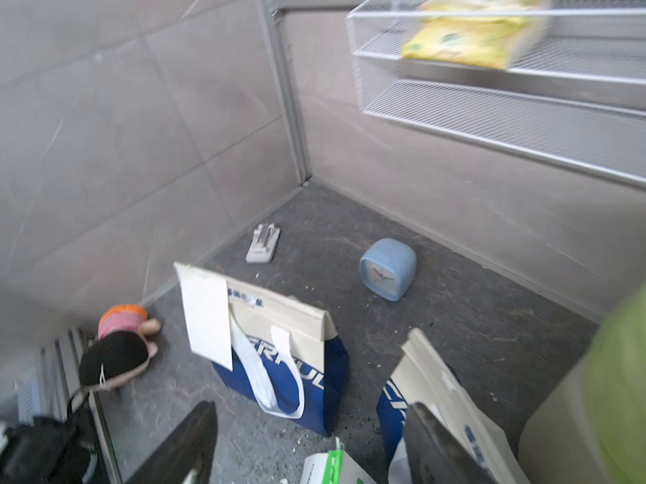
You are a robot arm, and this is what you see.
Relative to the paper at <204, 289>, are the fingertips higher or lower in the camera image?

The fingertips are lower in the camera image.

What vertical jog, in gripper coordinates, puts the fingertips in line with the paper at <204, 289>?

The up/down move of the end effector in its own frame that lines it up with the paper at <204, 289> is 0.094 m down.

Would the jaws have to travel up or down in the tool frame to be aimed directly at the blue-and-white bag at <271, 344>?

To aim directly at the blue-and-white bag at <271, 344>, the end effector must shift, in its own frame, down.

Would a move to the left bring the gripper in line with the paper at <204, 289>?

yes

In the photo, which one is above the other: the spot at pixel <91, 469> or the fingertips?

The fingertips appear above the spot at pixel <91, 469> in the photo.

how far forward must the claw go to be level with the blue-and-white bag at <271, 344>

For the fingertips to be even with the blue-and-white bag at <271, 344>, the arm must advance 0.193 m.

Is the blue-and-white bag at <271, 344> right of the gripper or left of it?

To line up with the blue-and-white bag at <271, 344>, the gripper must shift left.

